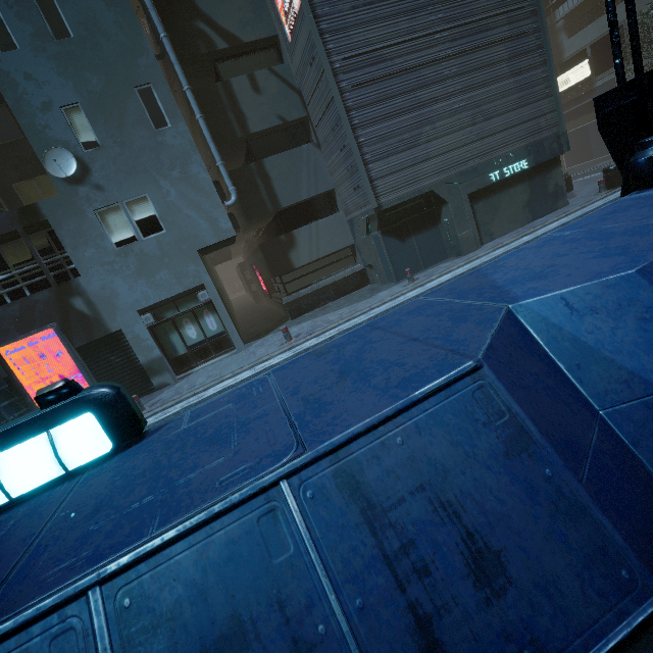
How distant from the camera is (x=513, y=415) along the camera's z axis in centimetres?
128

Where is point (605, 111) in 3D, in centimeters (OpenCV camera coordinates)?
(351, -270, 411)

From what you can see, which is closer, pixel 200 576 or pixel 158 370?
pixel 200 576

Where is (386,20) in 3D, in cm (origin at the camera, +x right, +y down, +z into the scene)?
(200, -1022, 1092)

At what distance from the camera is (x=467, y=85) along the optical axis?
39.6 ft

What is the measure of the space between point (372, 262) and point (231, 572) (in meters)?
13.4

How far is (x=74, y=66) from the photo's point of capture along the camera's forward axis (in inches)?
391

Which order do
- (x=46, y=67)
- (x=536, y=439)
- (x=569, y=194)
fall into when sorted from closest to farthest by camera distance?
(x=536, y=439) → (x=46, y=67) → (x=569, y=194)

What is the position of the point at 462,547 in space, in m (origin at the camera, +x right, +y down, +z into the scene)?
(0.46, 0.74, 1.10)

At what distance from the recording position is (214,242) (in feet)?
38.4

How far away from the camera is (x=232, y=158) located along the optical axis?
14.8 metres

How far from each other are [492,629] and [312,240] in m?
14.1

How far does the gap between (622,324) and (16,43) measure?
50.9ft

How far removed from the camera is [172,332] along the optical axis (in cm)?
1204

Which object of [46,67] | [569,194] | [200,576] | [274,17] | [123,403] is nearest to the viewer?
[200,576]

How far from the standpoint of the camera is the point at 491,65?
12250 mm

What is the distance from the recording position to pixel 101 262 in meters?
10.8

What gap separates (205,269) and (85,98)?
613 cm

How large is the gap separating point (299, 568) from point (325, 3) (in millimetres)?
14363

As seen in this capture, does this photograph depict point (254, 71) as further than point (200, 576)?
Yes

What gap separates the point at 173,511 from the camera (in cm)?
121

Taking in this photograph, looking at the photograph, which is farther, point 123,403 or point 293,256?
point 293,256

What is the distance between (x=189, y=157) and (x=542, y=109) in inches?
545
